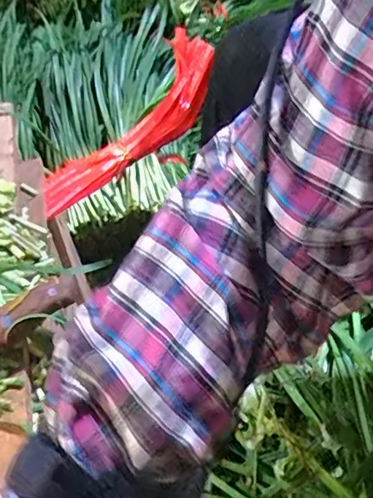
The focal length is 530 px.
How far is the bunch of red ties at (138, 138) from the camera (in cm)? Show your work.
Endpoints: (205, 40), (47, 221)
True size ~ 25.8 cm
Size in the image = sqrt((205 - 47)**2 + (221 - 40)**2) = 240 px
Distance from the camera = focal length * true size / size in the image = 530 * 25.8 / 240 = 57.0 cm
